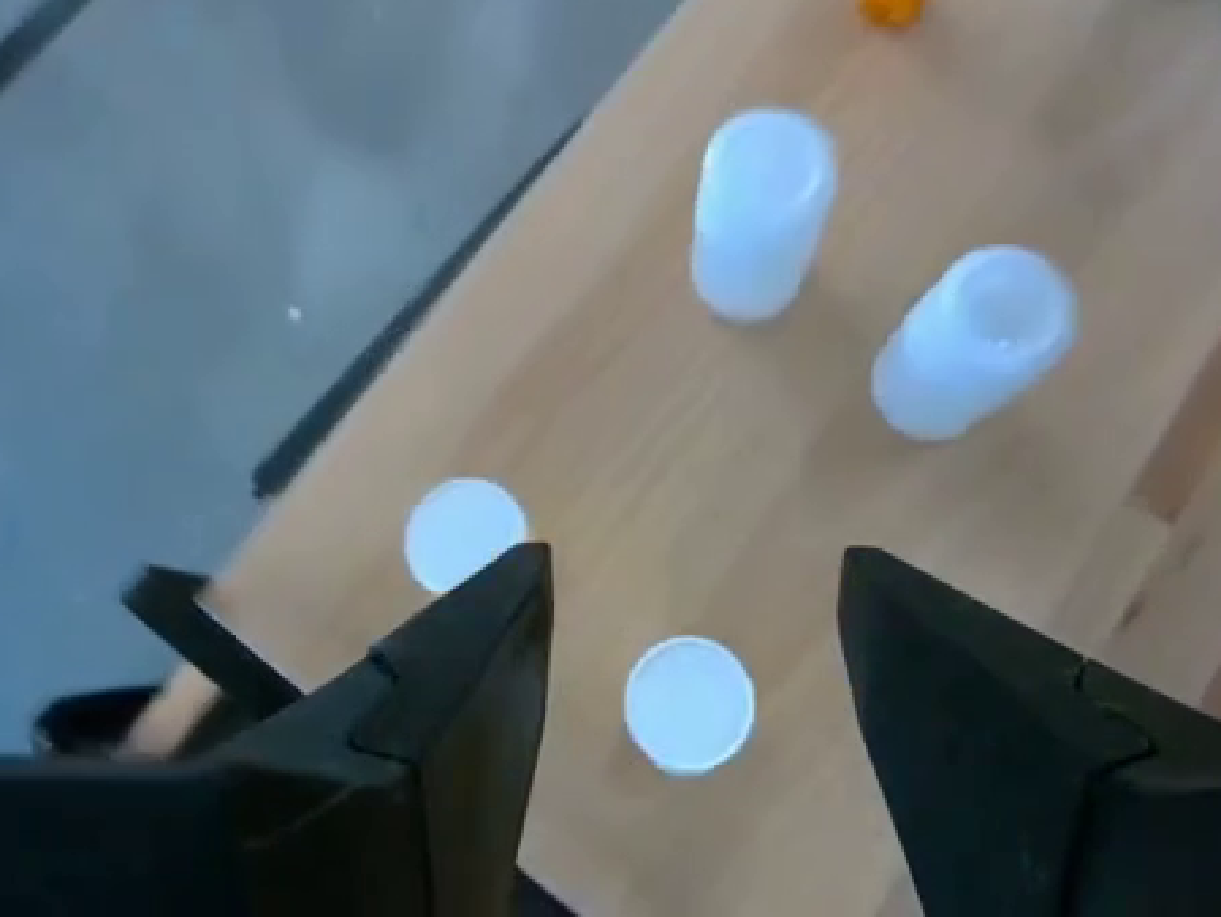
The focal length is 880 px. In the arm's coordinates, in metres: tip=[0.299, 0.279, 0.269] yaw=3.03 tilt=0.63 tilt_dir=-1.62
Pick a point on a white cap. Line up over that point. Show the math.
White cap: at (690, 685)
Spot straight below the gripper: (700, 628)
Gap right in the image ≈ -0.002 m
Gap up in the image ≈ -0.011 m
Image right, in the arm's axes = (cos(yaw), sin(yaw)) = (cos(3.03), sin(3.03)) = (-0.994, 0.111)
Image up, in the arm's axes = (-sin(yaw), cos(yaw)) = (-0.111, -0.994)
Move = gap right · image right + gap up · image up = -0.002 · (-0.994, 0.111) + (-0.011) · (-0.111, -0.994) = (0.003, 0.011) m
New position = tip + move = (0.299, 0.279) + (0.003, 0.011) = (0.302, 0.290) m
Distance to move = √(0.003² + 0.011²) = 0.011 m
Lined up before moving (within 0.02 m)? 0.011 < 0.02, so yes
